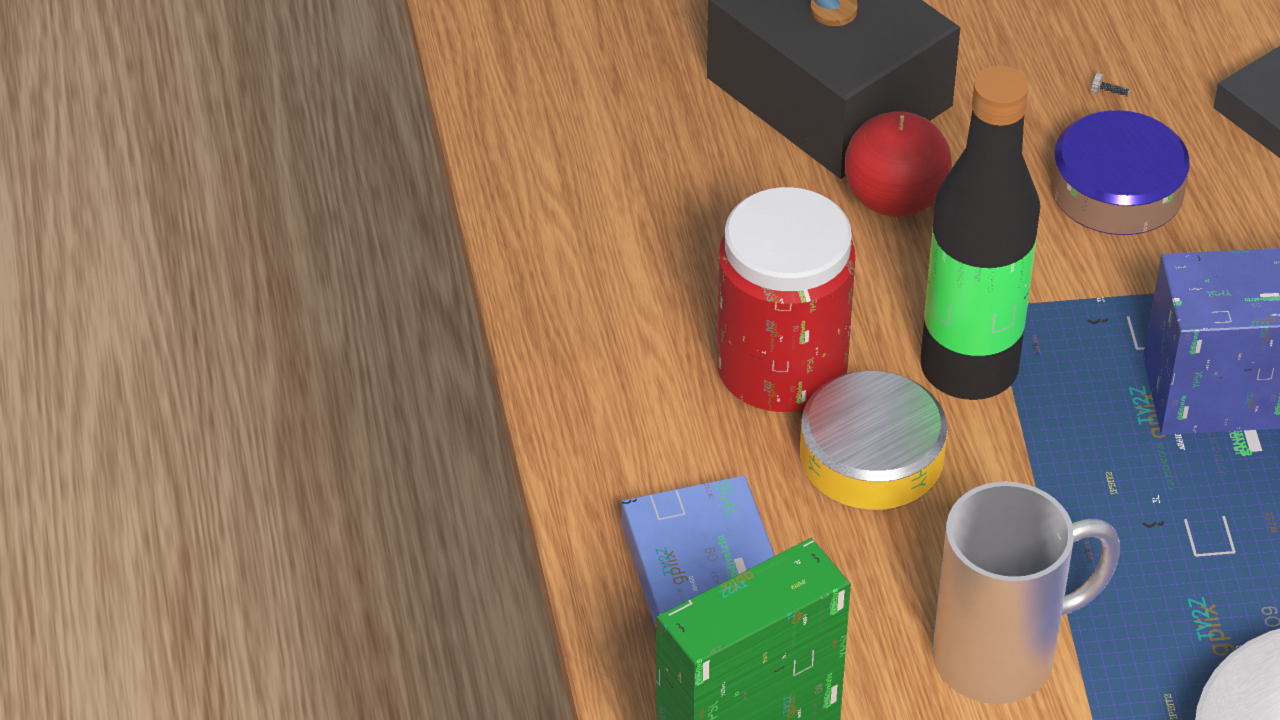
How far away from the viewer does the mug at (x=1009, y=614) sit?
a) 1.64m
b) 2.58m
a) 1.64m

From where the camera is, is the can at (x=1119, y=172) the more distant one compared to the surface at (x=502, y=532)?
a) No
b) Yes
a) No

Depth estimate for the surface at (x=276, y=137), please.
a) 1.71m
b) 0.91m
c) 3.21m
c) 3.21m

